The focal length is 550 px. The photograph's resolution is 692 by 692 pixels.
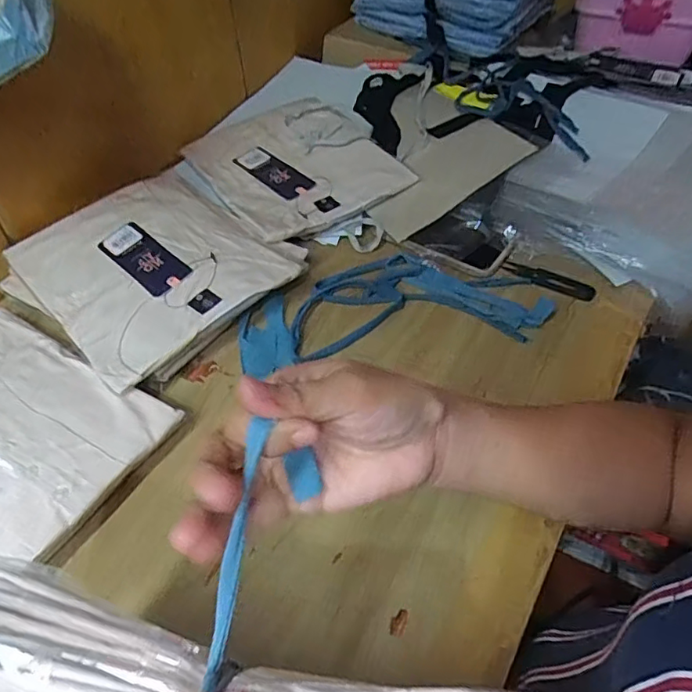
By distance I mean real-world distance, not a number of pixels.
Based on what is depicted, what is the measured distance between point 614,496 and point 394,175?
471mm

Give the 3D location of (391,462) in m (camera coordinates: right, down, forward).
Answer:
(0.020, 0.052, 0.246)

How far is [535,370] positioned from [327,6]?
2.244 feet

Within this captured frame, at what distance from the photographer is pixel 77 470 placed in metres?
0.429

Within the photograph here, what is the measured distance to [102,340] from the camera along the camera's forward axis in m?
0.509

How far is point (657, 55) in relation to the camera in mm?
780

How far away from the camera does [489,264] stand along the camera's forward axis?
0.600 m

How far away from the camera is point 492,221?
643 millimetres

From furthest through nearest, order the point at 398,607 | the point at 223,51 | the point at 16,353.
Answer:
the point at 223,51 > the point at 16,353 > the point at 398,607

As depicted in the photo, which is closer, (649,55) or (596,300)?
(596,300)

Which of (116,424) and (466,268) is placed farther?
(466,268)

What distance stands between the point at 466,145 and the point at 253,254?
1.000ft

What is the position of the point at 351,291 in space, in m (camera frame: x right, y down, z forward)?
(0.006, -0.059, 0.598)

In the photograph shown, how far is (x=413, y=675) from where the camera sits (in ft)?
1.215

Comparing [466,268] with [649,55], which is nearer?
[466,268]

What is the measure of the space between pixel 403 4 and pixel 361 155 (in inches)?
12.92

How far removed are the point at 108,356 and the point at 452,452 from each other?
1.151 feet

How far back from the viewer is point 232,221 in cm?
61.6

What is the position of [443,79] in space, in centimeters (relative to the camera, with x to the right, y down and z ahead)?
(14.0, -38.2, 79.0)

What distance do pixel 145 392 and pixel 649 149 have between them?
62.3 cm

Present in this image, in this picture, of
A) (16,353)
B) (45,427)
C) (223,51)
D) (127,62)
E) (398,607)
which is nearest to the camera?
(398,607)

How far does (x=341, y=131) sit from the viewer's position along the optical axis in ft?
2.362

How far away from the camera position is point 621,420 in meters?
0.327
